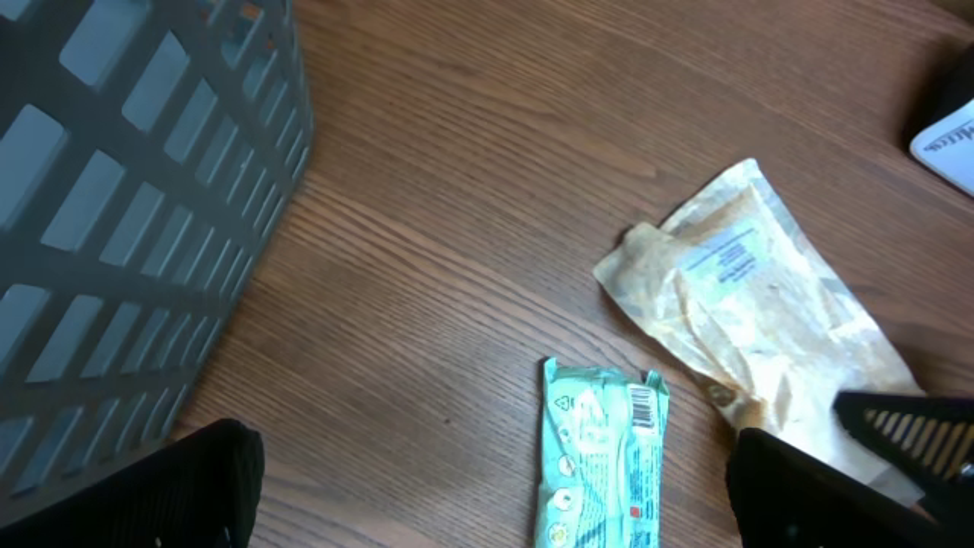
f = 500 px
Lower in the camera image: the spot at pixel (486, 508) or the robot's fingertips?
The spot at pixel (486, 508) is lower in the camera image.

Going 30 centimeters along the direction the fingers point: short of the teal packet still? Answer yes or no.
no

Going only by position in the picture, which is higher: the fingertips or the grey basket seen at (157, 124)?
The grey basket seen at (157, 124) is higher in the picture.

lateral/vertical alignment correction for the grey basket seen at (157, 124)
9.5 centimeters left and 4.9 centimeters up, roughly.

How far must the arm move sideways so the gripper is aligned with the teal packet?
6.9 centimeters right, approximately.

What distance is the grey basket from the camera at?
14.2 centimeters, roughly.

